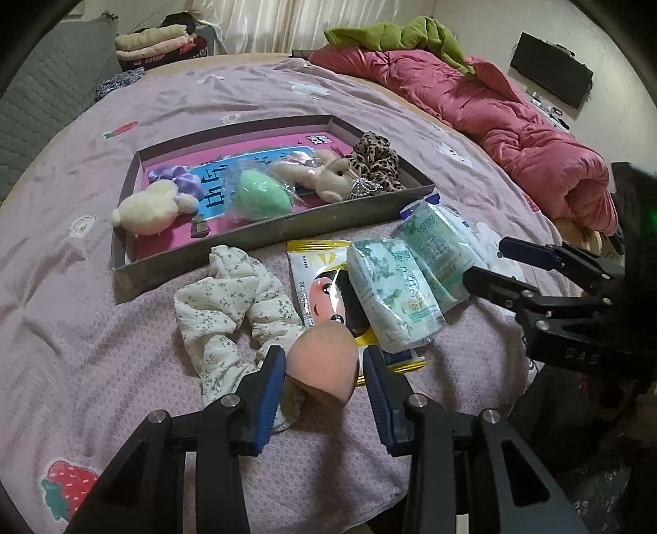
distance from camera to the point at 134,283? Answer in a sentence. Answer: Along the camera's viewing axis, the point at 134,283 is 138 mm out.
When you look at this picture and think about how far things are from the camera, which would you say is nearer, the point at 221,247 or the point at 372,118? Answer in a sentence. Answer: Of the point at 221,247 and the point at 372,118, the one in front from the camera's view is the point at 221,247.
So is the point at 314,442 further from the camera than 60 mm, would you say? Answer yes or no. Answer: yes
